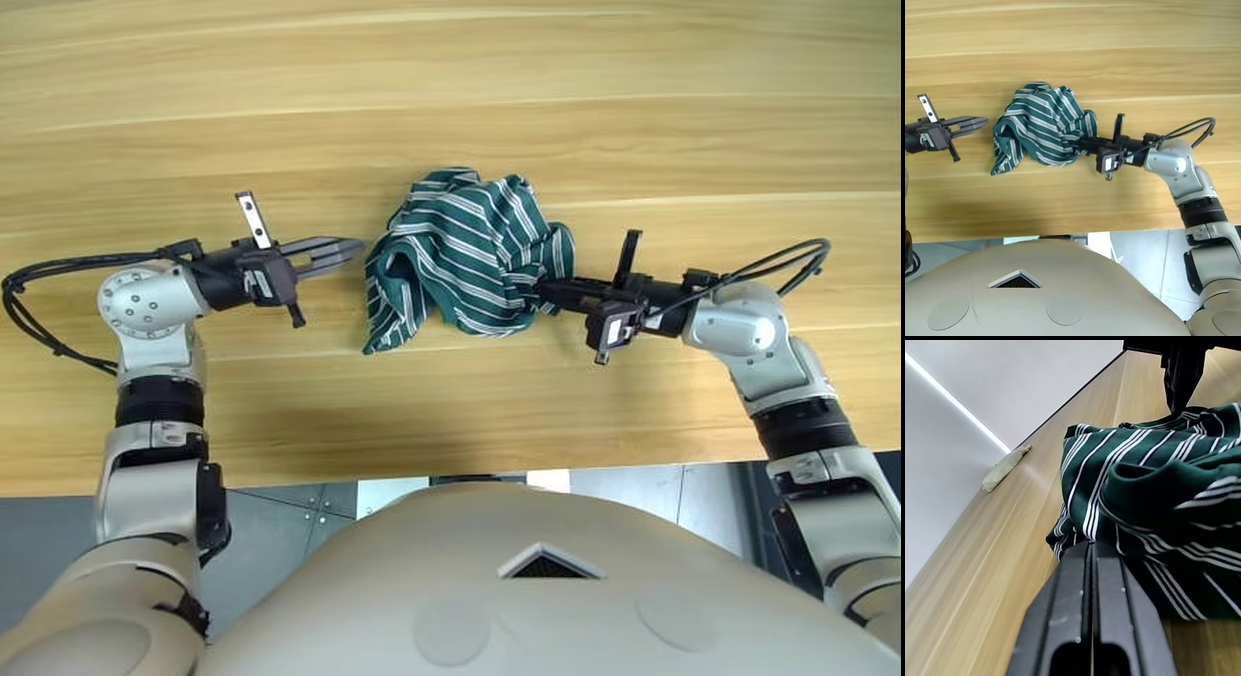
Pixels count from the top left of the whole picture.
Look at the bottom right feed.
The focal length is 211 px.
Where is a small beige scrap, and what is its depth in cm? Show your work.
Location: (1006, 465)
Edges: (982, 489), (1022, 446)
Apparent size = sqrt((1022 - 982)^2 + (489 - 446)^2) = 59 px
Real size ≈ 20.3 cm
Depth = focal length * real size / apparent size = 211 * 20.3 / 59 = 72.6 cm
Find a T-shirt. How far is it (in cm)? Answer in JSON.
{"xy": [1176, 500], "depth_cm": 7.0}
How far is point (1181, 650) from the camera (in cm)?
11.5
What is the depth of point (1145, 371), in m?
0.43
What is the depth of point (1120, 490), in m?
0.07
